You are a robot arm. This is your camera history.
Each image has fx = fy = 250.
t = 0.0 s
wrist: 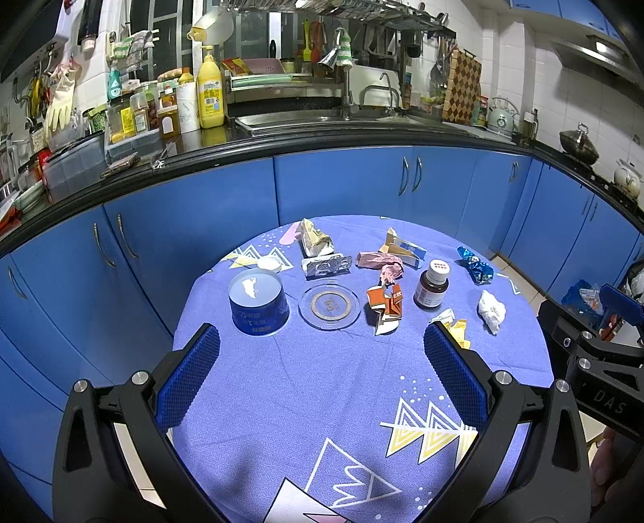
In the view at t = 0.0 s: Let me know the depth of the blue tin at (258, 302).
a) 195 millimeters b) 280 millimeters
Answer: b) 280 millimeters
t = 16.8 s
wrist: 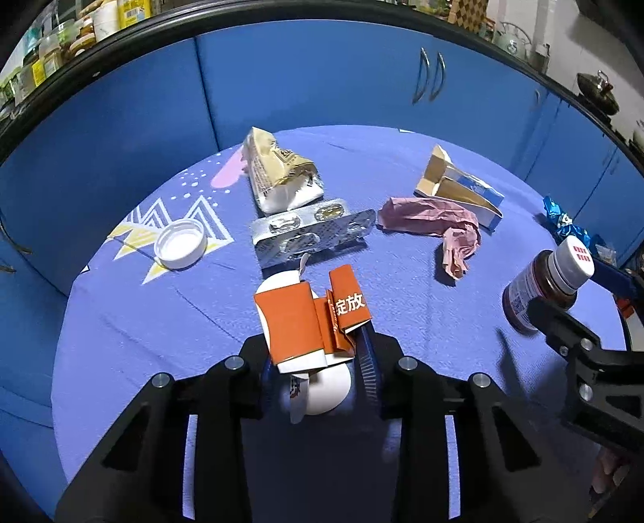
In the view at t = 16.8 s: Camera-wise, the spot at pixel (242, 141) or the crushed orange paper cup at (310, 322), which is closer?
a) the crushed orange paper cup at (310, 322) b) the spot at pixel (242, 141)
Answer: a) the crushed orange paper cup at (310, 322)
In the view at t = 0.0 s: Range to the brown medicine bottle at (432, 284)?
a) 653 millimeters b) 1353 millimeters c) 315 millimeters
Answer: c) 315 millimeters
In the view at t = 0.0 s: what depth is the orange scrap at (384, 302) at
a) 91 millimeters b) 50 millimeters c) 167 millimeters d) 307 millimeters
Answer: d) 307 millimeters
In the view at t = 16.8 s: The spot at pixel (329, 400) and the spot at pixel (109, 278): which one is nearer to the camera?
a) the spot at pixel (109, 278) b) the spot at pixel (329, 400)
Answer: b) the spot at pixel (329, 400)
